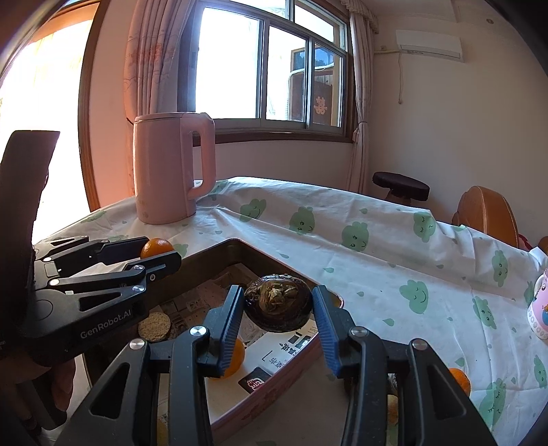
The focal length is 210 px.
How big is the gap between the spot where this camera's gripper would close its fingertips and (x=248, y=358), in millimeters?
75

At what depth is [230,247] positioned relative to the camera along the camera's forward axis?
0.795 feet

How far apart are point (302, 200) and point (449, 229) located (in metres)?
0.272

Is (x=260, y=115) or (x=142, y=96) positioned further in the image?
(x=260, y=115)

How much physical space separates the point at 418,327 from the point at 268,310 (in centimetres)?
18.1

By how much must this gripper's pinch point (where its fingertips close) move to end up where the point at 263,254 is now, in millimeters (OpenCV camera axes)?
(-15, -18, 87)

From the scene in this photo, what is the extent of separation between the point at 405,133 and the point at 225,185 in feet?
7.468

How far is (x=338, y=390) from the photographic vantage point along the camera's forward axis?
0.128m

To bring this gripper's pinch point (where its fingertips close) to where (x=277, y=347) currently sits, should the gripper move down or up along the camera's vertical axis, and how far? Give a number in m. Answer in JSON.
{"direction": "down", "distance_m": 0.060}

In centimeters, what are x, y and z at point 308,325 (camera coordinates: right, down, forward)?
(3.0, 8.4, 18.4)

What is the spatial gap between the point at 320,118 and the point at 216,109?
1.120m

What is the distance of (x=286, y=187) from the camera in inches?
15.28

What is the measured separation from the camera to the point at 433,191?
1.776 meters

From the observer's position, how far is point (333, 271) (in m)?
0.262

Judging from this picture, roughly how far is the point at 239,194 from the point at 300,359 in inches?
13.40

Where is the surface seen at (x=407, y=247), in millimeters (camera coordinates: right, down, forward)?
(199, 17, 276)

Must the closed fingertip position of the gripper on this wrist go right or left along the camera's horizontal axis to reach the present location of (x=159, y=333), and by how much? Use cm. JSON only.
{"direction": "left", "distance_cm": 9.4}

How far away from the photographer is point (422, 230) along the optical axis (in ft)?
0.924

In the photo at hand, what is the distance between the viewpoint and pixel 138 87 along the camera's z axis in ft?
1.961

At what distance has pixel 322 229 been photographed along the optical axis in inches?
13.19

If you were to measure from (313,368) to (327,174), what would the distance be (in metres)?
1.959

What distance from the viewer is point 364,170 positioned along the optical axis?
6.794 ft

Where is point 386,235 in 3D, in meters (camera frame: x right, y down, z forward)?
(0.170, -0.002, 0.295)

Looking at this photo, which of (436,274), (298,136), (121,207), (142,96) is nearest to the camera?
(436,274)

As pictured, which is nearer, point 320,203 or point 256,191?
point 320,203

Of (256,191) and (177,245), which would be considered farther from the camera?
(256,191)

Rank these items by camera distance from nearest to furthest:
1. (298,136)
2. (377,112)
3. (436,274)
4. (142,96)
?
(436,274) → (142,96) → (298,136) → (377,112)
